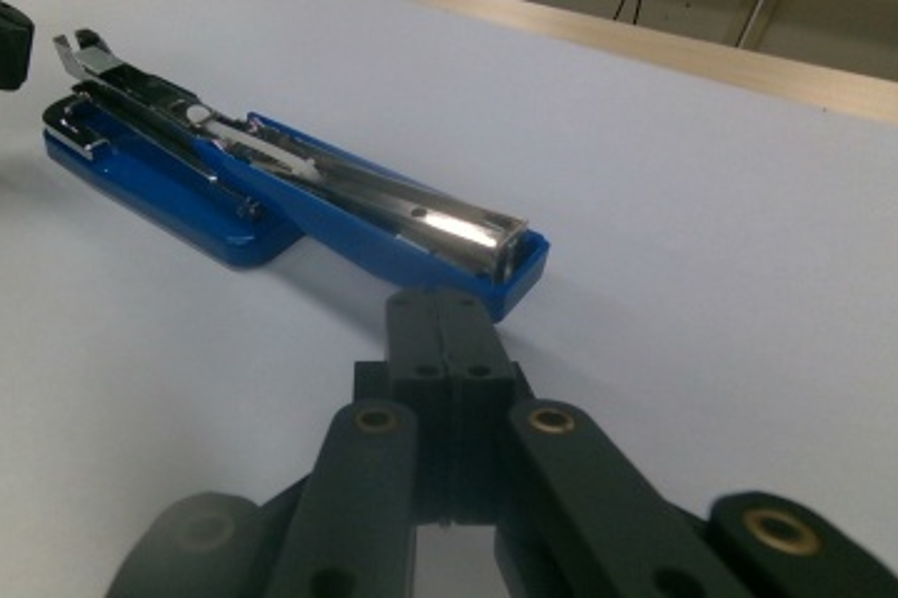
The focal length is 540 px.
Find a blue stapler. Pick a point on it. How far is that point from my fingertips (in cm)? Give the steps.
Where the fingertips would meet: pixel (423, 329), depth ≈ 11.2 cm
Blue stapler: pixel (240, 183), depth ≈ 17.0 cm
Ahead = object depth - fingertip depth = 17.0 - 11.2 = 5.8 cm
Right of the fingertips ≈ -5.3 cm
Down from the fingertips ≈ -4.3 cm
Distance = √(ahead² + right² + down²) = √(5.8² + (-5.3)² + (-4.3)²) = 9.0 cm
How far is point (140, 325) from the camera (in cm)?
16.2
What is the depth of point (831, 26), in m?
1.052
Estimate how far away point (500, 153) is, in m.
0.219
